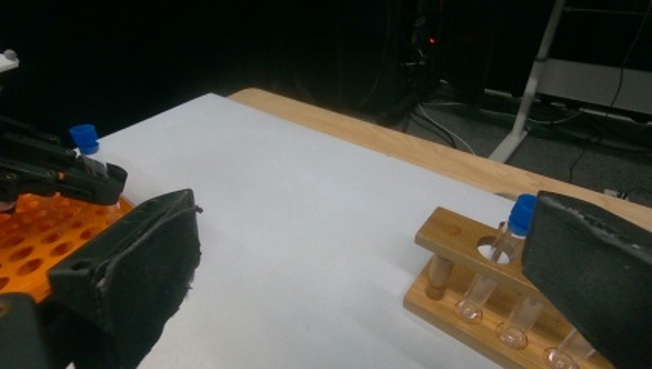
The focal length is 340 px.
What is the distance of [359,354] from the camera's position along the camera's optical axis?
0.241 meters

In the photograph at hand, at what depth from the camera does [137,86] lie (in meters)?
1.083

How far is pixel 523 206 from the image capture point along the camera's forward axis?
175 mm

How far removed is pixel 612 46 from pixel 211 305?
6.275 feet

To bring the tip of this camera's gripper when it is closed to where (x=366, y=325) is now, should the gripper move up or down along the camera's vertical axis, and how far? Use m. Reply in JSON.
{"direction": "down", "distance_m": 0.103}

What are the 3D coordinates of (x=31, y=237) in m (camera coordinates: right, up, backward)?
(-0.253, -0.046, -0.285)

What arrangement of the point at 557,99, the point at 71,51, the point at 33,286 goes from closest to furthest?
1. the point at 33,286
2. the point at 71,51
3. the point at 557,99

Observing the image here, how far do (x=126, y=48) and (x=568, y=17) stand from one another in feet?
5.861

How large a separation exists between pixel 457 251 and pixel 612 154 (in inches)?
70.61

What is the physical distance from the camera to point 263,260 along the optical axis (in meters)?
0.315

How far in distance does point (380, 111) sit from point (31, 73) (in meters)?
1.389

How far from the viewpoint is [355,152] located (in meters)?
0.456

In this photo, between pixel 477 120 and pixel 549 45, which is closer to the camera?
pixel 549 45

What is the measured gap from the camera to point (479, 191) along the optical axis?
37.8 cm

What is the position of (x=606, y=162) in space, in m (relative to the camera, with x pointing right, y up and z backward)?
(1.237, 0.095, -1.459)

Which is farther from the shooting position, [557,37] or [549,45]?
[557,37]

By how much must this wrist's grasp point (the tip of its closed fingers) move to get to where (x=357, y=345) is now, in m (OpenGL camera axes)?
(0.015, -0.113, -0.134)

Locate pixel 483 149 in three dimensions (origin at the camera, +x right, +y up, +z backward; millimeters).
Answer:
(765, 164, -1612)

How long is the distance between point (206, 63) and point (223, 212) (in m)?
1.117

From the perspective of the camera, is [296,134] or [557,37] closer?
[296,134]

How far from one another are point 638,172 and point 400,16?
3.945 ft

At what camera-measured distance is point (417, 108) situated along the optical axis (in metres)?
1.992

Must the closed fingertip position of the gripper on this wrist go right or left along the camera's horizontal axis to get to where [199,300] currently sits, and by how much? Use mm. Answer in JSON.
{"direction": "left", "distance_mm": 116}

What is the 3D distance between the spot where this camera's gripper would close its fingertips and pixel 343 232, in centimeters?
23.1

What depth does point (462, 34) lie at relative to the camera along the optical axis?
1.751m

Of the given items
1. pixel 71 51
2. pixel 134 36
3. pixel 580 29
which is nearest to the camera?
pixel 71 51

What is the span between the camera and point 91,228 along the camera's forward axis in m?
0.291
